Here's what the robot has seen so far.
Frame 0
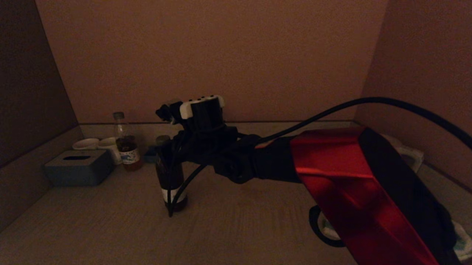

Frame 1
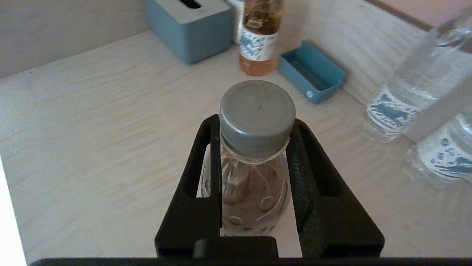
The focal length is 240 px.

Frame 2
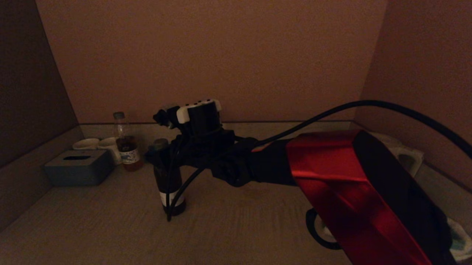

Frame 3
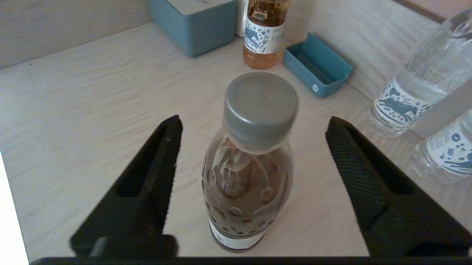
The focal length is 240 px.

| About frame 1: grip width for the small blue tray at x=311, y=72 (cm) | 7.7 |
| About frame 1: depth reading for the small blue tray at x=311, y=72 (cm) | 44.6 |
